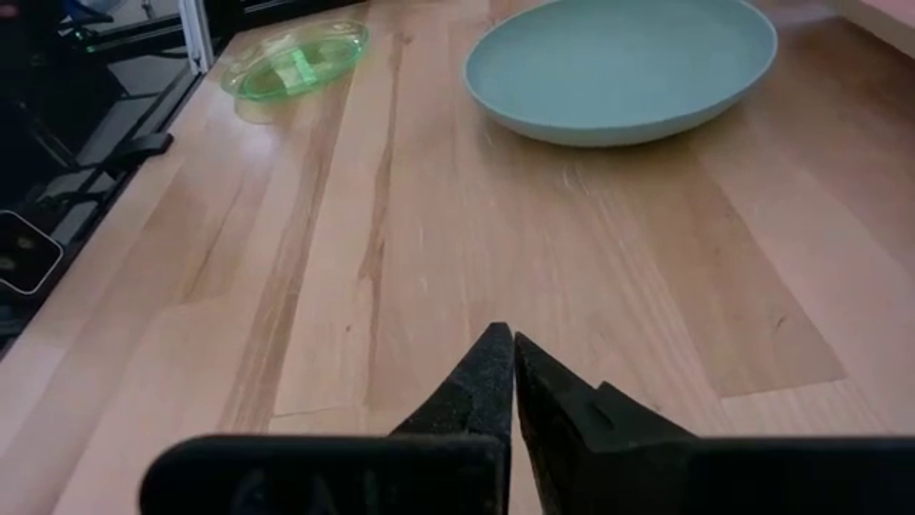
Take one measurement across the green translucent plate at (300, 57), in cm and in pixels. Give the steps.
Actual size ~ 15.8 cm
Opposite edges: (222, 86), (366, 38)
Apparent size = sqrt((366 - 222)**2 + (86 - 38)**2) = 152 px
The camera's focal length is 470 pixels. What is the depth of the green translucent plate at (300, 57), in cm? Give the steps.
Distance from the camera = focal length * actual size / apparent size = 470 * 15.8 / 152 = 48.9 cm
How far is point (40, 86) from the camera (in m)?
0.63
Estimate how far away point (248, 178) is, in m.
0.35
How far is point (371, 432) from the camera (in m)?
0.19
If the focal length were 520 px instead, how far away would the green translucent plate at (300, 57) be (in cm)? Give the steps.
Distance from the camera = focal length * actual size / apparent size = 520 * 15.8 / 152 = 54.1 cm
